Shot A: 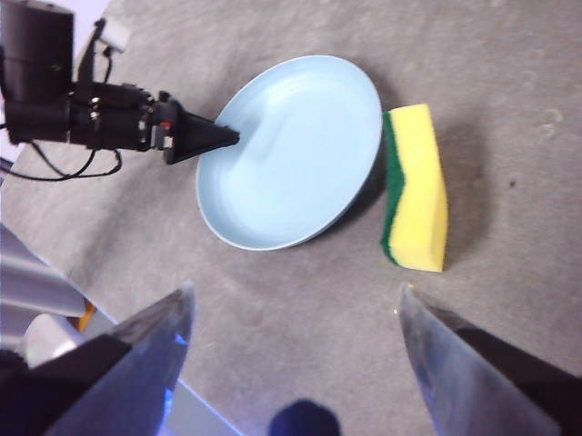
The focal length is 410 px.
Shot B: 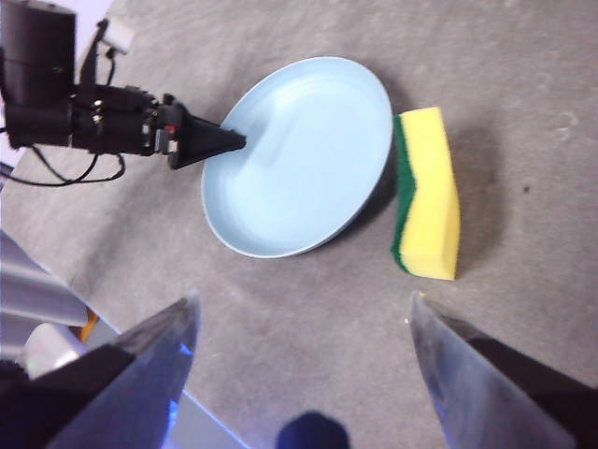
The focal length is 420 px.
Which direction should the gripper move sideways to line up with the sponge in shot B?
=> right
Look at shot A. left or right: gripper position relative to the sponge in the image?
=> left
